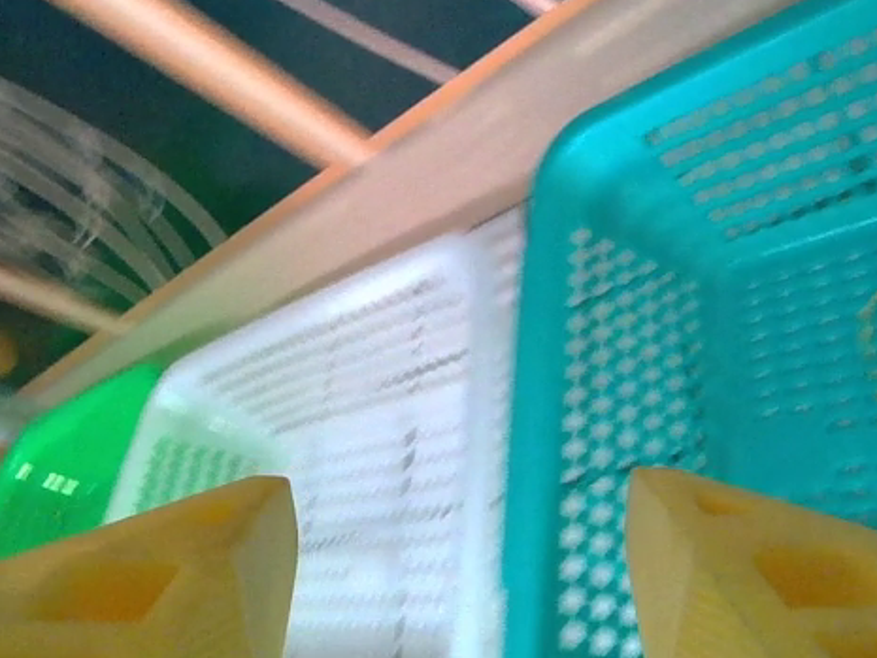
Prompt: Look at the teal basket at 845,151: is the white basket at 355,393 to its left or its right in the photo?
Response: left

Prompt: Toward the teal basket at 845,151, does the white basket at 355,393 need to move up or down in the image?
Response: up

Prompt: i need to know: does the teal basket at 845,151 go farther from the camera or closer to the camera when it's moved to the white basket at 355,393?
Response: farther

